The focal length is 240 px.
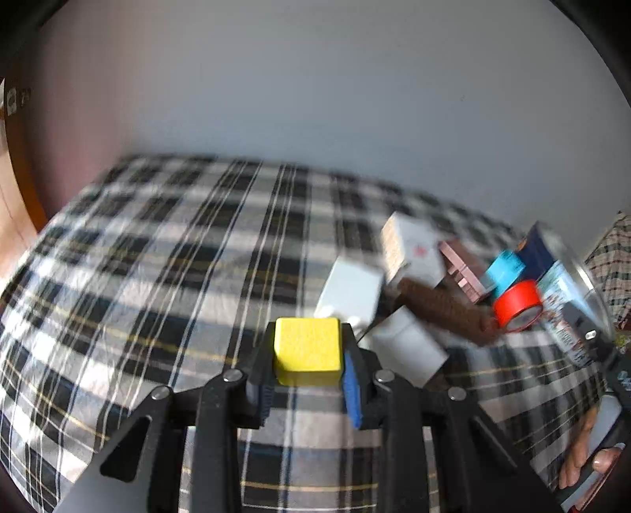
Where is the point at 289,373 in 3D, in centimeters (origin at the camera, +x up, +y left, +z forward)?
(-4.4, 0.8, 9.4)

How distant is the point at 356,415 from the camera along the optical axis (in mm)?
67

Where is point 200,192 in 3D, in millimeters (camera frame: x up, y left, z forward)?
(83, 119, 239)

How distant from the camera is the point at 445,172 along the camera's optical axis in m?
0.31

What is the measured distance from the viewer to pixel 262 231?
0.691ft

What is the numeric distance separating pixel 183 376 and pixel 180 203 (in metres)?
0.18

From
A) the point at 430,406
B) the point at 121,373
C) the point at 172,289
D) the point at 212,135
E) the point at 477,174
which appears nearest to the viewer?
the point at 430,406

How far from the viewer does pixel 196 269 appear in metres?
0.17

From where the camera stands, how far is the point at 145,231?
185mm

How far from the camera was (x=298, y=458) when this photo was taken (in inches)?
3.74

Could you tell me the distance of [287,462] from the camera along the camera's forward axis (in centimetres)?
9.3

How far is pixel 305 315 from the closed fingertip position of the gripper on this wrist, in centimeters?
2.8

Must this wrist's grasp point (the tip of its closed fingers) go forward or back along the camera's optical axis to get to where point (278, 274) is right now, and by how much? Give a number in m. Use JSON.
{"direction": "forward", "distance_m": 0.048}

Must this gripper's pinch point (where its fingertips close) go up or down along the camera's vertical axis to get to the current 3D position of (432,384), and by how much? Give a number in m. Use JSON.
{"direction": "down", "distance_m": 0.043}

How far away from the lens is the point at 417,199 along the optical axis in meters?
0.32

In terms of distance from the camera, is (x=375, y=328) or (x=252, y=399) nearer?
(x=252, y=399)

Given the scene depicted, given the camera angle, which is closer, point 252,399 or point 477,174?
point 252,399

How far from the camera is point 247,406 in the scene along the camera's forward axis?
67mm

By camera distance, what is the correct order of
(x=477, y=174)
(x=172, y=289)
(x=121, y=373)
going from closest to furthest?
(x=121, y=373) → (x=172, y=289) → (x=477, y=174)

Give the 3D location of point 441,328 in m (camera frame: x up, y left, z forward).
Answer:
(-0.047, -0.103, 0.165)

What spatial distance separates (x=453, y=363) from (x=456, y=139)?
0.30 metres

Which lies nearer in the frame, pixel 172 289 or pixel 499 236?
pixel 172 289

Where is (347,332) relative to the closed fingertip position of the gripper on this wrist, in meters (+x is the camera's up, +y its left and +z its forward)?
(0.005, -0.018, -0.022)

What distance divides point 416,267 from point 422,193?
222 millimetres

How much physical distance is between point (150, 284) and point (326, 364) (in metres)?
0.14

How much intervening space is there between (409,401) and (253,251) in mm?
159

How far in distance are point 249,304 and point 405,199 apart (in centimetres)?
26.5
